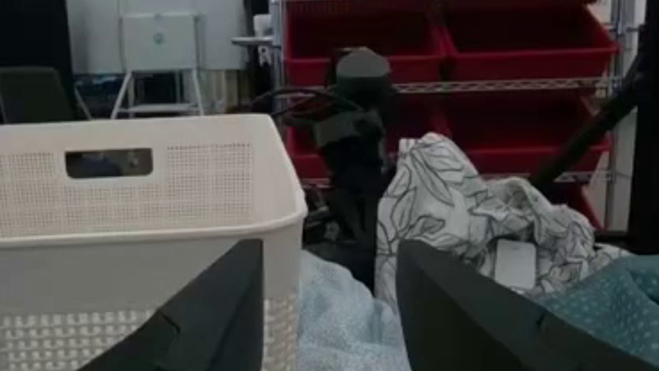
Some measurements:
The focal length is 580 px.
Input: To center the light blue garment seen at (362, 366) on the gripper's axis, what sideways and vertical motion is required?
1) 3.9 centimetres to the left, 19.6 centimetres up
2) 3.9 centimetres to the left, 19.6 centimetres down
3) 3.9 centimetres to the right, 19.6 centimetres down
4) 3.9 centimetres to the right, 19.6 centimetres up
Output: 3
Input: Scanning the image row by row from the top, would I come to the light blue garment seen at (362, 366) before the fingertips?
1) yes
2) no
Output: 2
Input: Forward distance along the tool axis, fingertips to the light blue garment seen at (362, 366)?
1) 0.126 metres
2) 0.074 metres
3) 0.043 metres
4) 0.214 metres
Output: 4
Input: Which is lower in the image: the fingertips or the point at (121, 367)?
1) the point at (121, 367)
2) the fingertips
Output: 1
